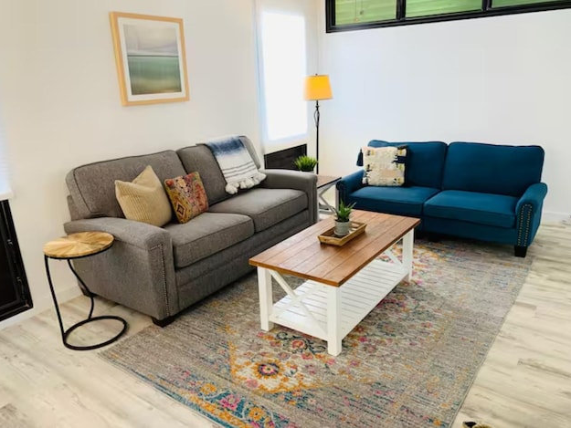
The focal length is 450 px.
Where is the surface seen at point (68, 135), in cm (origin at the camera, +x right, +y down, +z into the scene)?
(-148, -54, 308)

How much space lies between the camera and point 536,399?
2.09 meters

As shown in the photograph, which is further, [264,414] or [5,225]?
[5,225]

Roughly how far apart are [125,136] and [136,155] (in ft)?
0.55

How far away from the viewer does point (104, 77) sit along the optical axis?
325 centimetres

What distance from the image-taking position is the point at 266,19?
4609mm

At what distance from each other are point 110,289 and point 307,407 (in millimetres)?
1544

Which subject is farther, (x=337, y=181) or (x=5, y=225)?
(x=337, y=181)

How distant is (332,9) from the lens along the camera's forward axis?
5.24 metres

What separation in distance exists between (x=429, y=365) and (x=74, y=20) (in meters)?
3.07

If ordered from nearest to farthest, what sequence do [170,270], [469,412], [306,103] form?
[469,412] → [170,270] → [306,103]

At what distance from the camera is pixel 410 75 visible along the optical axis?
486 cm

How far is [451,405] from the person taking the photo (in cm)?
206

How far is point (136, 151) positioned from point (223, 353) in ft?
6.05

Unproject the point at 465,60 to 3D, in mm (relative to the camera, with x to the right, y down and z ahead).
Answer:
(1795, -1530, 4517)

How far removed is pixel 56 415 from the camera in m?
2.09

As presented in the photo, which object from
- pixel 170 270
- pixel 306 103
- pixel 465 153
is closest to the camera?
pixel 170 270

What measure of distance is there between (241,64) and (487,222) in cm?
266

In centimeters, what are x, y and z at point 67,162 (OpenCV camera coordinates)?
(-150, -35, 310)

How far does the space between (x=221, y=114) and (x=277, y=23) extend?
4.22ft

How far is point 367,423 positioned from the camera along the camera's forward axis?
1.97m

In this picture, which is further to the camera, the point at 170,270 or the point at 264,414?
the point at 170,270

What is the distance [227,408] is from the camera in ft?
6.90
